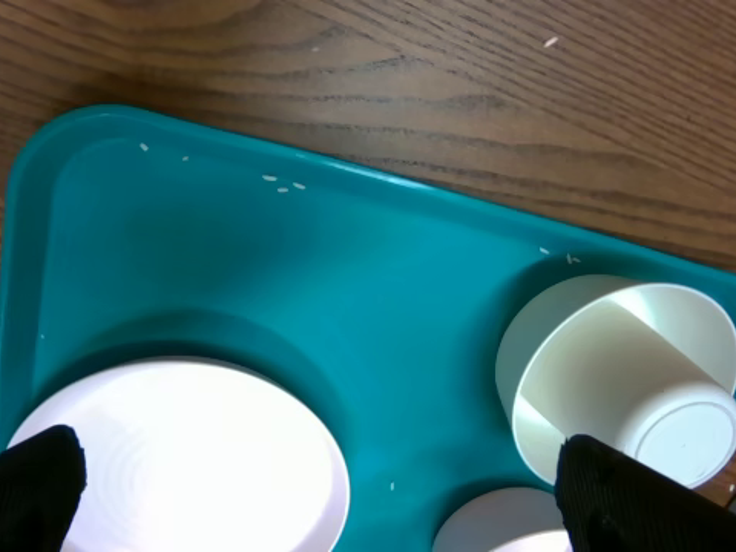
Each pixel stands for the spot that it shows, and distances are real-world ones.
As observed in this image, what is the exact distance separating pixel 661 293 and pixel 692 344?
0.038 meters

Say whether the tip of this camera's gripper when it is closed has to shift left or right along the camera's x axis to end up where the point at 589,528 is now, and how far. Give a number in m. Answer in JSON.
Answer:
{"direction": "right", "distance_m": 0.048}

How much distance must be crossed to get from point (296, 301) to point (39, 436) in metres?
0.178

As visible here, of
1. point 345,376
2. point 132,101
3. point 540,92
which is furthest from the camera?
point 345,376

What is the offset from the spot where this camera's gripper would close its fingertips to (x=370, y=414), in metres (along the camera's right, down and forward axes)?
(0.011, 0.046, 0.195)

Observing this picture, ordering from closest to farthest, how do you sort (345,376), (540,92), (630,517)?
(630,517) < (540,92) < (345,376)

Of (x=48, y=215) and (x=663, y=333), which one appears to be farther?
(x=663, y=333)

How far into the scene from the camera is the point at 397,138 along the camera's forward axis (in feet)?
0.788

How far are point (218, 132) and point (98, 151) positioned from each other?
5.5cm

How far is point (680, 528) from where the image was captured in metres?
0.069

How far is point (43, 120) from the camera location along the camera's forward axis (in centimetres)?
20.5

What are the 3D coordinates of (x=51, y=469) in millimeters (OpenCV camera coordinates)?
(-54, 33, 80)

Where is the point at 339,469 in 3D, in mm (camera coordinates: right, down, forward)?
(-17, 110, 281)

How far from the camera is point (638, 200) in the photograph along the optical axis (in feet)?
0.909

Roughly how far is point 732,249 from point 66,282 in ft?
1.177

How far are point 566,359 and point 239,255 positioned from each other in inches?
6.43

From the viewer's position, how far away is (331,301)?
0.260 m

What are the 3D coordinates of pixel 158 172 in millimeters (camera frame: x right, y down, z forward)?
(-96, -48, 221)

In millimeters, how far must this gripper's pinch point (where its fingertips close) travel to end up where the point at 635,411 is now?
167

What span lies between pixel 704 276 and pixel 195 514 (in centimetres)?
32.0

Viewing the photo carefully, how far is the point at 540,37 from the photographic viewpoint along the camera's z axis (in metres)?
0.237

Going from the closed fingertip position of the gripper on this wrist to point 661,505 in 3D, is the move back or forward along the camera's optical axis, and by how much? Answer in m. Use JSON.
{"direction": "back", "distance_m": 0.023}

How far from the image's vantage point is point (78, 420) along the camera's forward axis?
0.249m

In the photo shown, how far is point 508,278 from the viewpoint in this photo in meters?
0.275

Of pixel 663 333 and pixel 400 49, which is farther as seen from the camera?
pixel 663 333

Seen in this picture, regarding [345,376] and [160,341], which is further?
[345,376]

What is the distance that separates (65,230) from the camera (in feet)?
0.722
